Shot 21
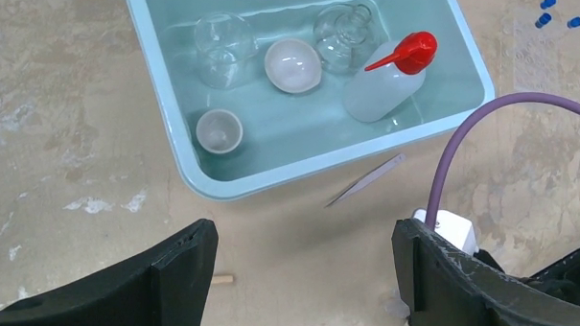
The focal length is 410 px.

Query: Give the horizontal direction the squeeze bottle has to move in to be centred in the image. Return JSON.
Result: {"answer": "left"}
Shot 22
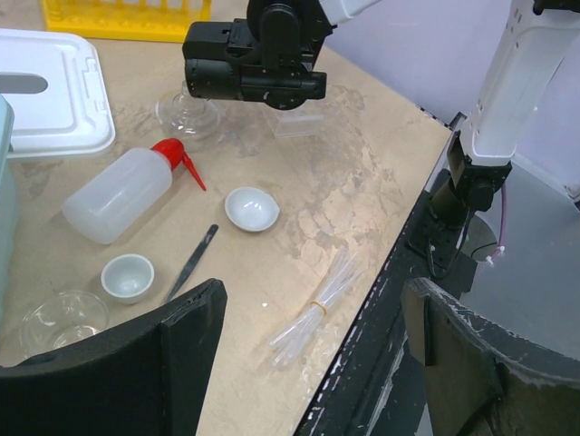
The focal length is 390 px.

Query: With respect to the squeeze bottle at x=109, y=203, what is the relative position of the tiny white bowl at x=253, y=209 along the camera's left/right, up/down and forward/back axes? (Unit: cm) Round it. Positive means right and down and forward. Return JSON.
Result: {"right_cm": 12, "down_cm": 0, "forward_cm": 10}
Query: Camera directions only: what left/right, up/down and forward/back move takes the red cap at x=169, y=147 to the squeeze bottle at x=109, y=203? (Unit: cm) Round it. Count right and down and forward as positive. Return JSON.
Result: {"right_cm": -3, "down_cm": 7, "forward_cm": -7}
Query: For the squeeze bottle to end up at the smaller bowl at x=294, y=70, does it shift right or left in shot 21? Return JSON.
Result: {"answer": "left"}
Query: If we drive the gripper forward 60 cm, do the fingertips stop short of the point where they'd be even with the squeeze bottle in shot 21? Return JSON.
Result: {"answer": false}
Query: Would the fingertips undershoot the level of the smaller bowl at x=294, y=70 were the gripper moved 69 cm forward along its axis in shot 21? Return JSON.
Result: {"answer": false}
